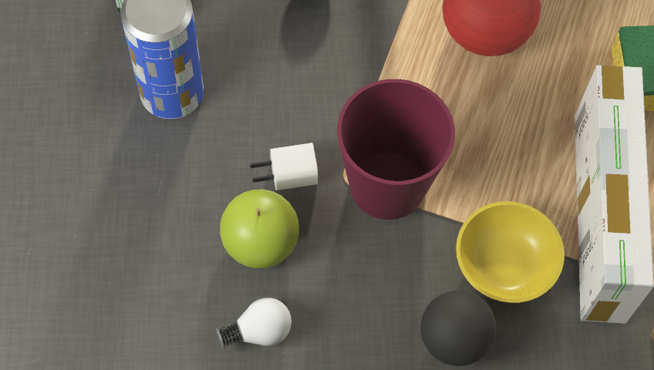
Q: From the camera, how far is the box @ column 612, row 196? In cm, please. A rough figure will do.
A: 95
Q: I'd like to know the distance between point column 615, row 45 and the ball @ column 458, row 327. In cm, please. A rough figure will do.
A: 30
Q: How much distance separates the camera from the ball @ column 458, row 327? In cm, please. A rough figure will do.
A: 94
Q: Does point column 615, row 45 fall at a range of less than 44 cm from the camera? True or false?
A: false
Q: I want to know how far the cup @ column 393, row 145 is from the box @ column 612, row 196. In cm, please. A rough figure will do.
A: 19
